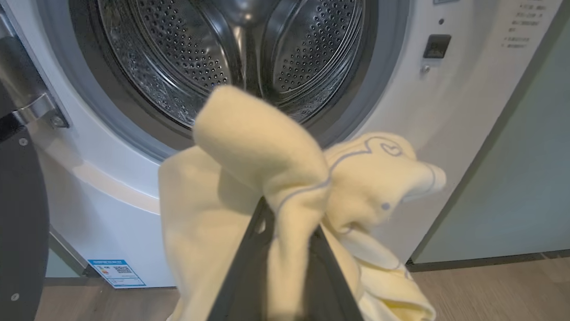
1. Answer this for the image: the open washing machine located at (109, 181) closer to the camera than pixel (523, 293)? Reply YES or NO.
YES.
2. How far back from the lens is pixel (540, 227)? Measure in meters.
0.448
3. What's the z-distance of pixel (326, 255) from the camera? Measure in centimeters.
7.3
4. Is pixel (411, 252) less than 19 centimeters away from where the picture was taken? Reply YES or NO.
NO.
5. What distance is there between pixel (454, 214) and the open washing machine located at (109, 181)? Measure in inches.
20.1
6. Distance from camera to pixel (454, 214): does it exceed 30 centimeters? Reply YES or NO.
YES.
